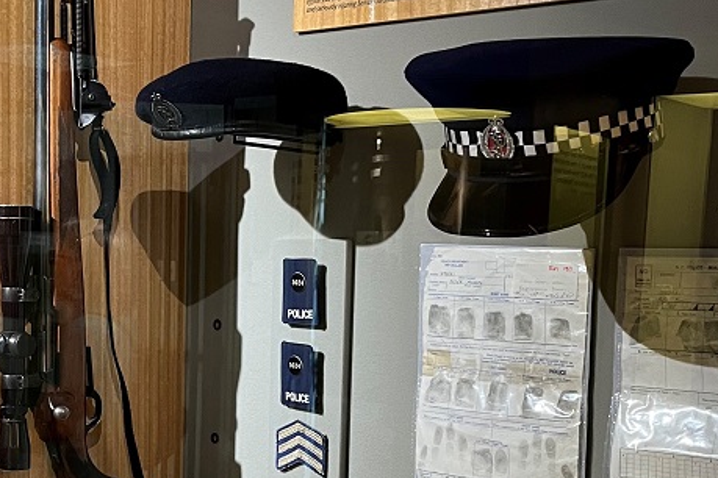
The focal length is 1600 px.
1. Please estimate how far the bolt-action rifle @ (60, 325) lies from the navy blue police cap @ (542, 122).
I'd say 2 ft.
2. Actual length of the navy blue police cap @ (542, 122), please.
That's around 1 ft.
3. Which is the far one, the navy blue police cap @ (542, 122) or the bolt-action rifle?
I think the bolt-action rifle.
